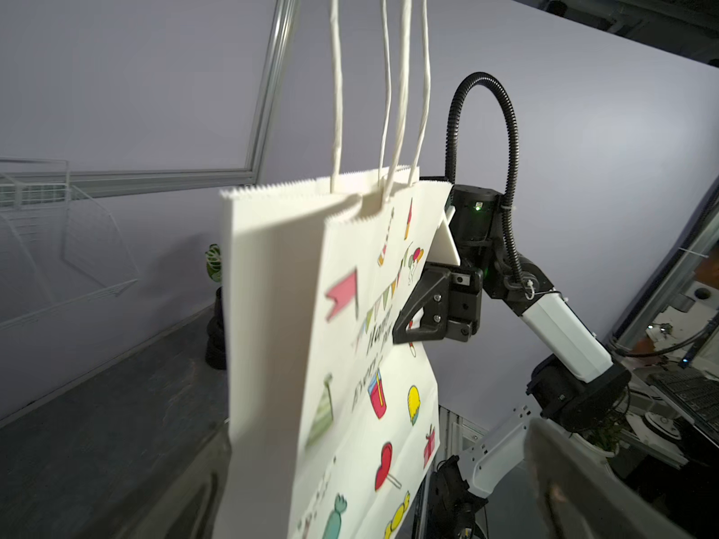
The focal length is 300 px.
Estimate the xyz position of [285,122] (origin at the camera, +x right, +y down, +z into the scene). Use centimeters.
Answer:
(-19.5, -36.7, 81.2)

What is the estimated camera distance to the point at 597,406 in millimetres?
424

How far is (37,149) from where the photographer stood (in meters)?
0.44

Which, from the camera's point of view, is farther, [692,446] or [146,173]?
[692,446]

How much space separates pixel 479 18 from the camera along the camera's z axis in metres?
0.62

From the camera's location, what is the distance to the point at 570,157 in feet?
2.08

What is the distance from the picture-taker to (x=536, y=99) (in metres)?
0.63

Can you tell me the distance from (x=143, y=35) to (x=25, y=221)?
32.0cm

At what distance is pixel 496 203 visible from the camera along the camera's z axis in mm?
324

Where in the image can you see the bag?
[290,327]

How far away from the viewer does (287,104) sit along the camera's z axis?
796 mm

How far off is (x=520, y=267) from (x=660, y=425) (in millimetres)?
1246

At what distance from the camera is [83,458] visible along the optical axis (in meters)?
0.52

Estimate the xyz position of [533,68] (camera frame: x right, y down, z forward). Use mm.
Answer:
(364, -393, 614)

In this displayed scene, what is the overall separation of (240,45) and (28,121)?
0.42m

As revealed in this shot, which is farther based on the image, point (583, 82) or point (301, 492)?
point (583, 82)

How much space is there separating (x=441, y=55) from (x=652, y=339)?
0.76 m

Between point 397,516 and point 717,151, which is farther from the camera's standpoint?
point 717,151
